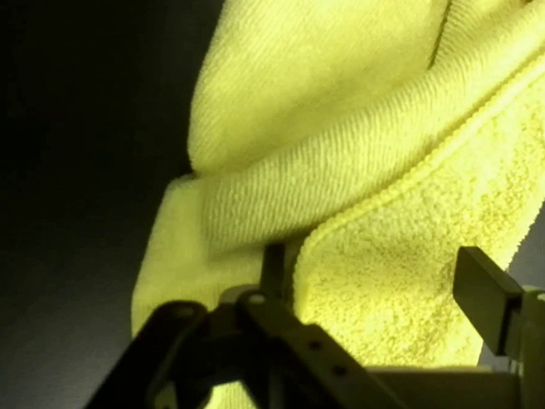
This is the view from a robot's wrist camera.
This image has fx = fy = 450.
The z-distance from the camera to the point at <466, 149> is 15.1 centimeters.
When the point at <208, 341> and the point at <340, 123> are compared by distance to the camera, the closer is the point at <208, 341>.
Between the point at <197, 70> and the point at <503, 50>, the greater distance from the camera belongs to the point at <197, 70>.
The point at <476, 169> appears at a camera distance of 15.6 centimeters.
